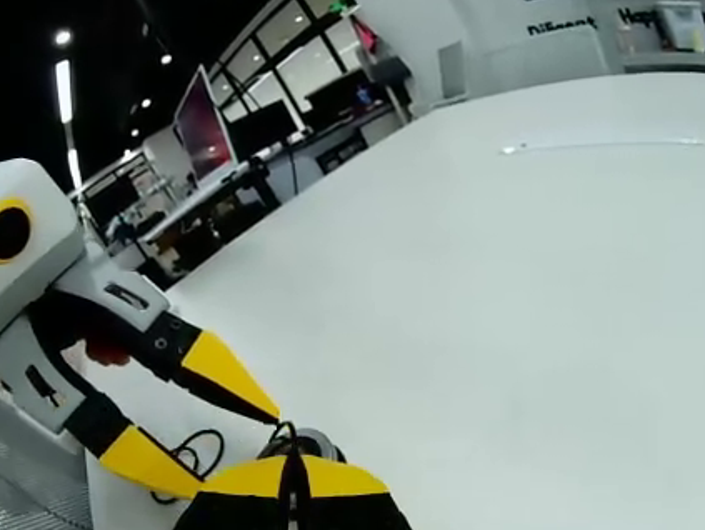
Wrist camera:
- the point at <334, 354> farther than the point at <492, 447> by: 9.8 centimetres.
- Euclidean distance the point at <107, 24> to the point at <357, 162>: 278.1 centimetres.
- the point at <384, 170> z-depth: 59.6 centimetres.
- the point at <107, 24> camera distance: 182.1 centimetres.
